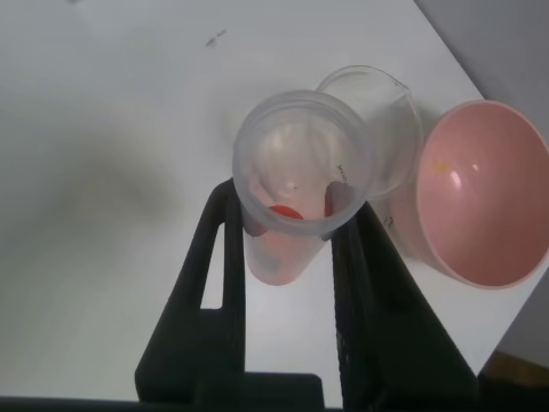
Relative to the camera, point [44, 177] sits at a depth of 9.9 inches.
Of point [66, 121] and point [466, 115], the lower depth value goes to point [66, 121].
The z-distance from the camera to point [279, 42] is 12.6 inches.
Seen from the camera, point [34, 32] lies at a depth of 10.0 inches.
